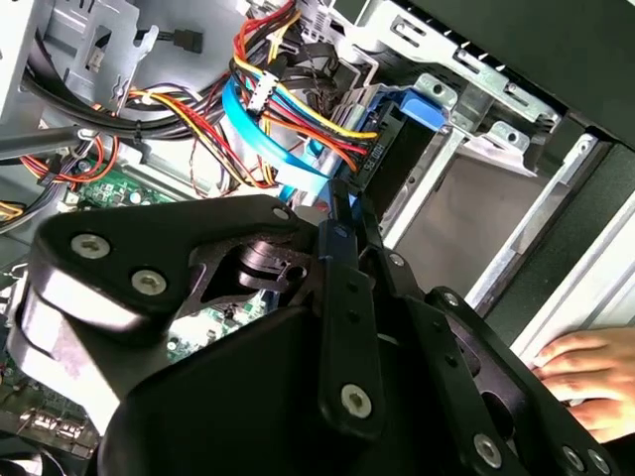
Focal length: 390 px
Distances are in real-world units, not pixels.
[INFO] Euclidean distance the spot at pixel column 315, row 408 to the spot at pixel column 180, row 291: 0.032 m
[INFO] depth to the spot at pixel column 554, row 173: 0.149 m
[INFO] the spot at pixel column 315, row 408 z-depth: 0.064 m
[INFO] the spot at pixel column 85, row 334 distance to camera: 0.067 m
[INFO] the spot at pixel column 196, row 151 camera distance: 0.300 m
